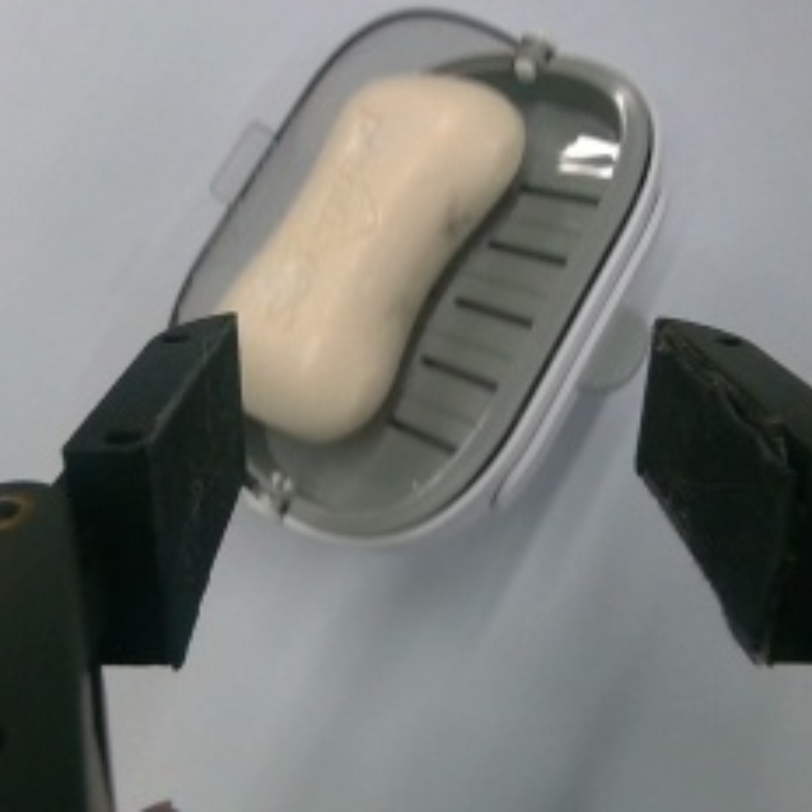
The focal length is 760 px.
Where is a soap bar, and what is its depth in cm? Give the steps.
Location: (414, 173)
Endpoints: (264, 419), (460, 79)
Size in pixels = √((460 - 264)² + (419 - 79)²) = 392 px
Physical size ≈ 9.0 cm
Distance = focal length × physical size / size in pixels = 760 × 9.0 / 392 = 17.4 cm
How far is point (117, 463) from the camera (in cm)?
7.5
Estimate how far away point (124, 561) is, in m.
0.08
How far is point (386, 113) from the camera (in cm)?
17.7
